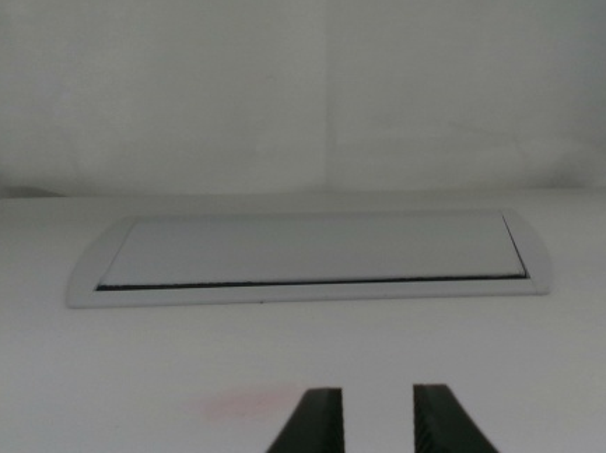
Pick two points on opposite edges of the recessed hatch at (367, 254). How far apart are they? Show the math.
Actual size ≈ 33.6 cm
Edges: (79, 263), (536, 249)
Size in pixels = √((536 - 79)² + (263 - 249)²) = 457 px
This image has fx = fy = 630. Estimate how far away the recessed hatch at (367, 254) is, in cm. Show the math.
Distance from the camera = focal length · actual size / size in pixels = 630 · 33.6 / 457 = 46.3 cm
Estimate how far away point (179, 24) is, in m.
0.482
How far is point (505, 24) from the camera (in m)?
0.495
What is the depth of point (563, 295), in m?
0.433
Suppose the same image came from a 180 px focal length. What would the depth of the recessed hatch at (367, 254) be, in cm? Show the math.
Distance from the camera = focal length · actual size / size in pixels = 180 · 33.6 / 457 = 13.2 cm
